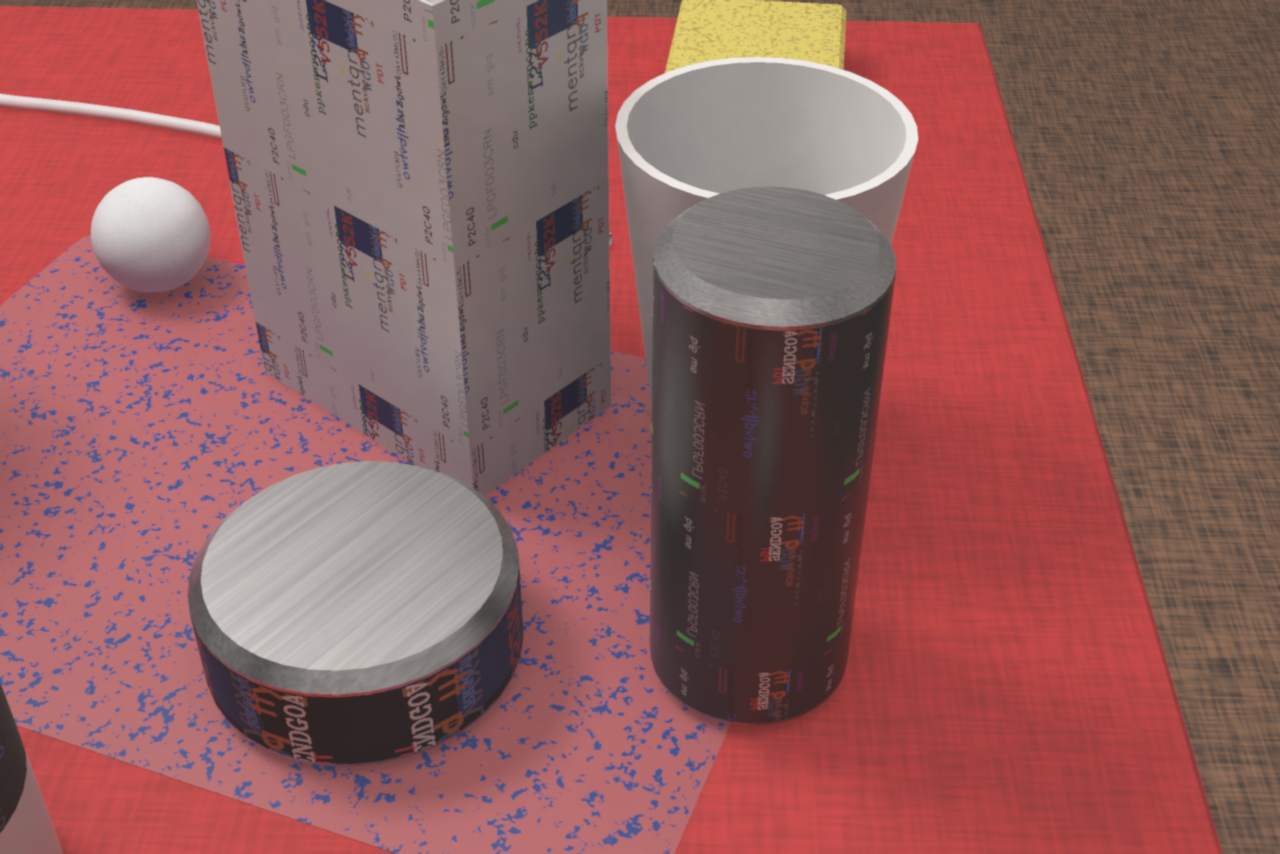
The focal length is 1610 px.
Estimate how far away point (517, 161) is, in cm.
43.0
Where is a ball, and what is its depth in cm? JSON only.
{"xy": [150, 235], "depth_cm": 54.2}
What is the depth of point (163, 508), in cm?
48.1
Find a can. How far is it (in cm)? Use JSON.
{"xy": [358, 612], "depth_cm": 40.0}
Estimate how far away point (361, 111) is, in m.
0.422
